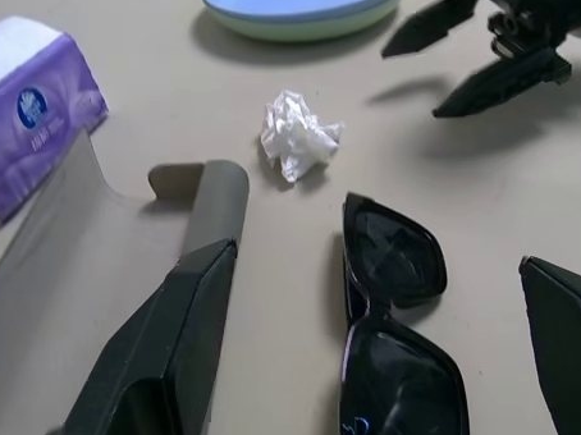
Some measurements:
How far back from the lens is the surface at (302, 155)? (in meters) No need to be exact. 0.31 m
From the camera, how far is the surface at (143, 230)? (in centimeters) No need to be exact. 30 cm
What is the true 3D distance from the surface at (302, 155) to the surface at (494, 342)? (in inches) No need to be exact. 6 in
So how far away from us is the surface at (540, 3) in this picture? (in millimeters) 305 mm
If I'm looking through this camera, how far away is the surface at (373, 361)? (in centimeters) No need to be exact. 20 cm
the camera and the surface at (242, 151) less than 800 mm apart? Yes
